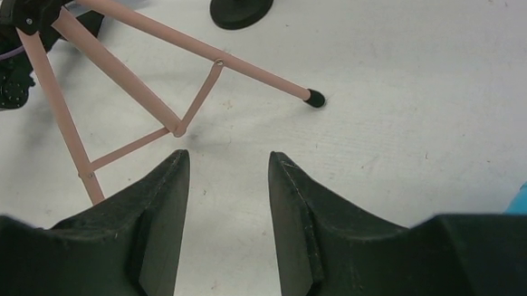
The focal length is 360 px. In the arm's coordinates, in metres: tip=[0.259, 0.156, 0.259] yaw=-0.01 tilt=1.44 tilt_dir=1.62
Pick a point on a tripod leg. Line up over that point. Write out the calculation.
Tripod leg: at (194, 44)
Going straight down, the gripper lands at: (330, 261)
Error right in the image ≈ -0.078 m
Error up in the image ≈ 0.172 m
Image right, in the arm's axes = (cos(yaw), sin(yaw)) = (cos(-0.01), sin(-0.01)) = (1.000, -0.010)
Image up, in the arm's axes = (-sin(yaw), cos(yaw)) = (0.010, 1.000)
Move = error right * image right + error up * image up = -0.078 * (1.000, -0.010) + 0.172 * (0.010, 1.000) = (-0.076, 0.173) m
Goal = tip + move = (0.259, 0.156) + (-0.076, 0.173) = (0.183, 0.329) m
Length of the move = sqrt((-0.076)^2 + 0.173^2) = 0.189 m
Already lined up (within 0.02 m)? 0.189 >= 0.02, so no
